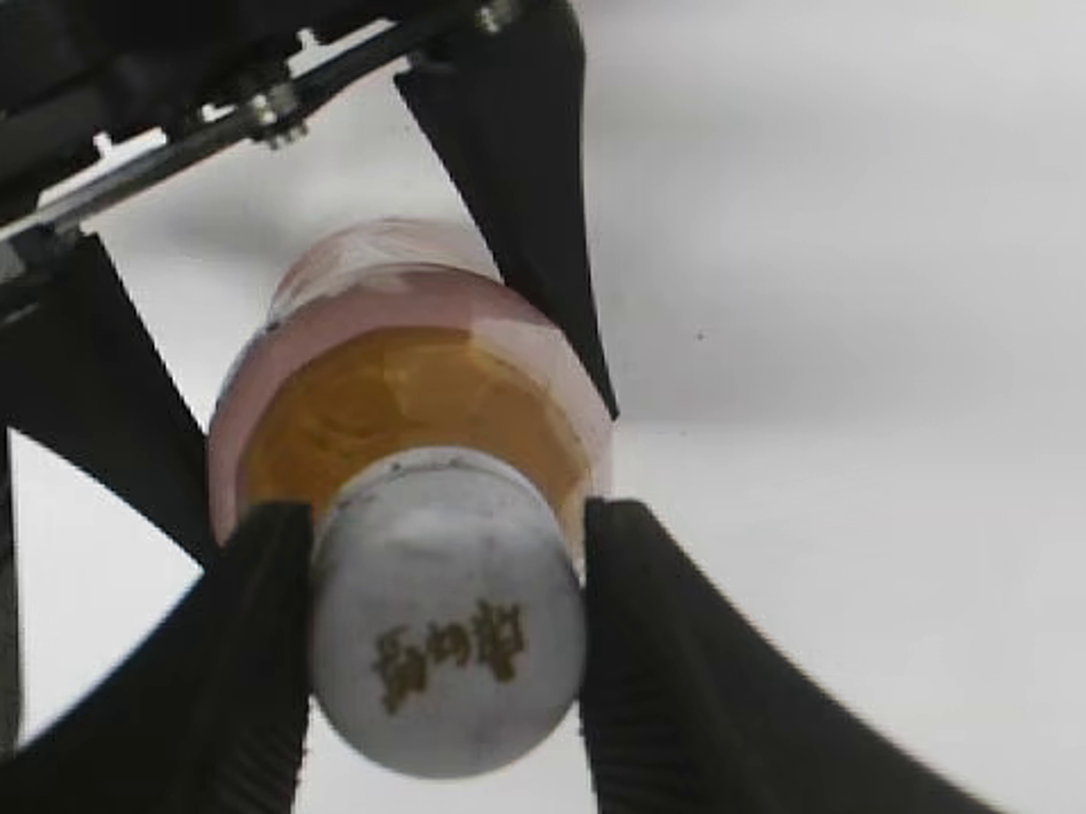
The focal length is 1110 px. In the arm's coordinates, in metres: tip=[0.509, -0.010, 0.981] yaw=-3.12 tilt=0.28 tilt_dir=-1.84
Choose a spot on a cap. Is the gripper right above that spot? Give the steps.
Cap: pixel (446, 635)
Going straight down, the gripper lands at: (451, 588)
Gap right in the image ≈ -0.002 m
Gap up in the image ≈ 0.002 m
Image right, in the arm's axes = (cos(yaw), sin(yaw)) = (cos(-3.12), sin(-3.12)) = (-1.000, -0.022)
Image up, in the arm's axes = (-sin(yaw), cos(yaw)) = (0.022, -1.000)
Move = gap right * image right + gap up * image up = -0.002 * (-1.000, -0.022) + 0.002 * (0.022, -1.000) = (0.002, -0.002) m
Target = tip + move = (0.509, -0.010) + (0.002, -0.002) = (0.511, -0.012) m
Distance to move = sqrt(0.002^2 + (-0.002)^2) = 0.003 m
Lined up (within 0.02 m)? 0.003 < 0.02, so yes
